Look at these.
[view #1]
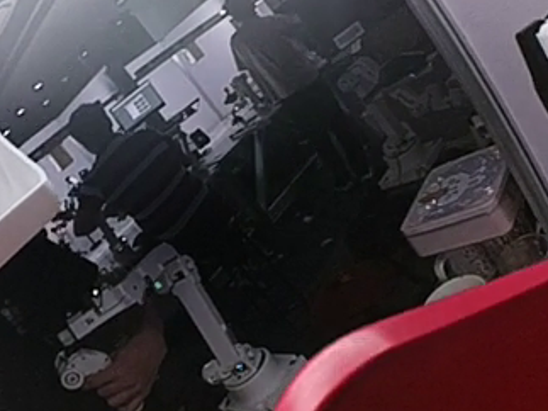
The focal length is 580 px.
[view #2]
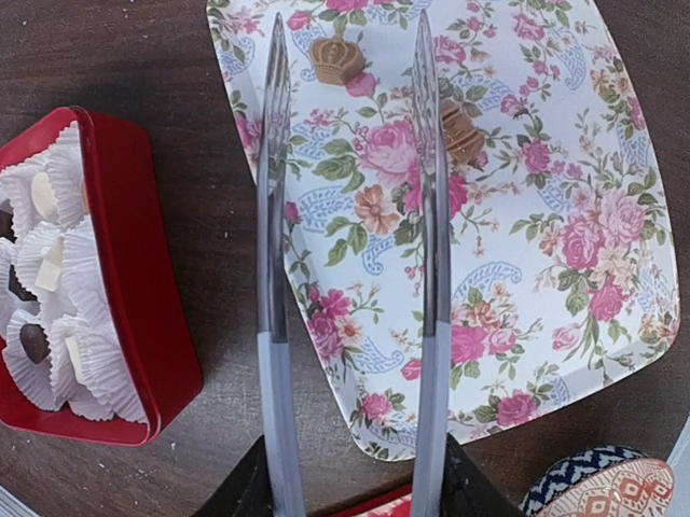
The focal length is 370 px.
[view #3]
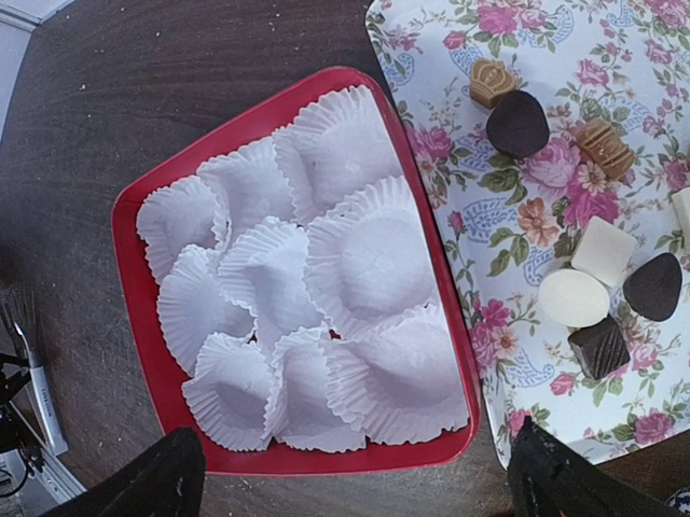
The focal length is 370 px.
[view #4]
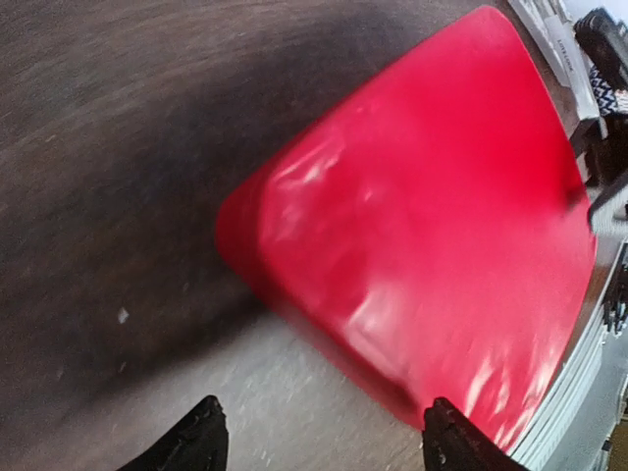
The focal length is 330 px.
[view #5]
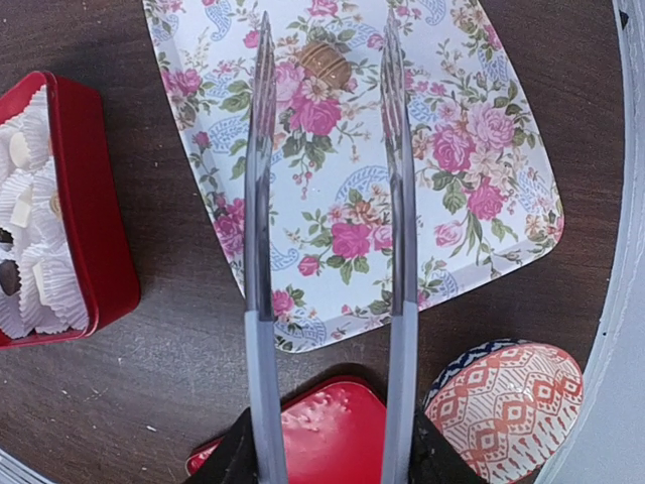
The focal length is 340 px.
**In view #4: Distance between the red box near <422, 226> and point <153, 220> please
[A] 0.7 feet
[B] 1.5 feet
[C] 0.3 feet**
C

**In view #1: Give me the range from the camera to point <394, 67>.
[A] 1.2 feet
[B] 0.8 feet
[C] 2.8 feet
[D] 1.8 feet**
C

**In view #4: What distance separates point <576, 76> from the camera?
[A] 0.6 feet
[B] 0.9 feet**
B

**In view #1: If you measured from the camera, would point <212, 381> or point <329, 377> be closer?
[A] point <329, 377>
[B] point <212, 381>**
A

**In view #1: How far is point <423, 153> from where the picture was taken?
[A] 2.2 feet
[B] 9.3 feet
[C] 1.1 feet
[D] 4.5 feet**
D

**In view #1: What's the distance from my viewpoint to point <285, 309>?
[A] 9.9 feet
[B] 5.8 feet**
A

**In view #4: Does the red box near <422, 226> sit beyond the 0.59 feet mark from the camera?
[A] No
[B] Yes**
A

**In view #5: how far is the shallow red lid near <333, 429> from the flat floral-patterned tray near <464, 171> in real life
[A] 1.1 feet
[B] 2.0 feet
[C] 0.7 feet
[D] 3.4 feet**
C

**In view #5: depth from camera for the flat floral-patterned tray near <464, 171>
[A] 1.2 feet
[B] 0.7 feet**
B

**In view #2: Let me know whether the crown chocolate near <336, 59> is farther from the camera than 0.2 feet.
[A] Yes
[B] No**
A

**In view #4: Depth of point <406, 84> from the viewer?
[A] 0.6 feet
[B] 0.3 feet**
B

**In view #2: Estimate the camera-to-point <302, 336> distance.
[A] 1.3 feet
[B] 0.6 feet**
B

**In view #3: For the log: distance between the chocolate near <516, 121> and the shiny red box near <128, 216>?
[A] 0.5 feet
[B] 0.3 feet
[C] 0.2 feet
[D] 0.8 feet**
D

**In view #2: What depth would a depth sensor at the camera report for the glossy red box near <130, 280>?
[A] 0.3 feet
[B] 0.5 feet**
B

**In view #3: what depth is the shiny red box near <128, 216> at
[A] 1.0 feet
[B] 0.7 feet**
B

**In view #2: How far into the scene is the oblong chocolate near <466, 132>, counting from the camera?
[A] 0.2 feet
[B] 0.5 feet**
B

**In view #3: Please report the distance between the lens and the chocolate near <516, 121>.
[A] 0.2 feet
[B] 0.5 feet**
B

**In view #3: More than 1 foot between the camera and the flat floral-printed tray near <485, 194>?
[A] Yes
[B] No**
B

